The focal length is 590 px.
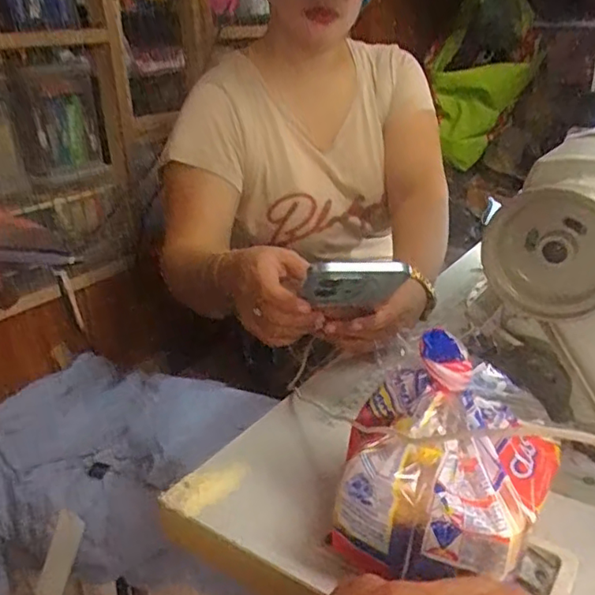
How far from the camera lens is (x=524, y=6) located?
1.54 m

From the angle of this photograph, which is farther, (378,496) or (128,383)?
(128,383)

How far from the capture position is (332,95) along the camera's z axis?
824 millimetres

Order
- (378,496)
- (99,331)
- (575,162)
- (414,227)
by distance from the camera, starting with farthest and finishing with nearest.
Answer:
(99,331) > (414,227) > (575,162) > (378,496)

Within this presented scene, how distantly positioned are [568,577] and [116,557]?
0.55 m

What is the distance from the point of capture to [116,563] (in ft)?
2.35

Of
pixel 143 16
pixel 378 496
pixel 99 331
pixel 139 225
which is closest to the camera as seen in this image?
pixel 378 496

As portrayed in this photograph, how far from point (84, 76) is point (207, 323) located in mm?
448

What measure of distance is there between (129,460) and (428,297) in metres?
0.45

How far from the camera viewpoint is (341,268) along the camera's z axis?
17.06 inches

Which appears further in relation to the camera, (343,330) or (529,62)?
(529,62)

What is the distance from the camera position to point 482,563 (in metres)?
0.31

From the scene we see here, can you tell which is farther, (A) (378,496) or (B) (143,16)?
(B) (143,16)

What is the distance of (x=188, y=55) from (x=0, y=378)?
77.3 cm

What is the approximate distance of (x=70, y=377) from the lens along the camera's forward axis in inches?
36.67

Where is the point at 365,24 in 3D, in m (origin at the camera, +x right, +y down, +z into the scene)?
(0.166, -0.663, 1.417)

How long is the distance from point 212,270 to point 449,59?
1147 millimetres

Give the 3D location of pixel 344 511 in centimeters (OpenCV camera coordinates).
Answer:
(2.8, 12.8, 35.2)

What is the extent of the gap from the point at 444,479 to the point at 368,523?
0.186ft

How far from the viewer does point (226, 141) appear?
76.0 centimetres

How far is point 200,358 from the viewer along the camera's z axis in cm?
106.4

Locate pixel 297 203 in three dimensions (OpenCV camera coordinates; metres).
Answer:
(0.000, -0.125, 0.780)

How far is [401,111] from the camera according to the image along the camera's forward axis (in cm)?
82.5
